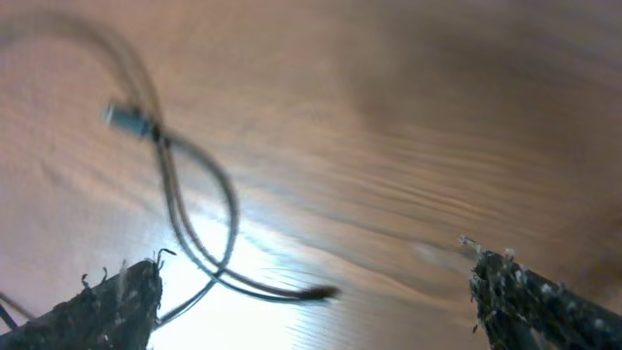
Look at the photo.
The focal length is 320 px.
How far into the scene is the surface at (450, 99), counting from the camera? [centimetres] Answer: Roughly 23.4 centimetres.
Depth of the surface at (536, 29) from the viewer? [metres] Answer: Roughly 0.226 metres.
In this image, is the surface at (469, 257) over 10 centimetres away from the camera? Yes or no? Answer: Yes.
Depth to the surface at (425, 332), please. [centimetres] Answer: Roughly 24.7 centimetres.
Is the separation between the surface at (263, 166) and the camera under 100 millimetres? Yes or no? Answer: No.
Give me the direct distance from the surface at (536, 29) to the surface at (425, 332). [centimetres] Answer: Roughly 24.1 centimetres.
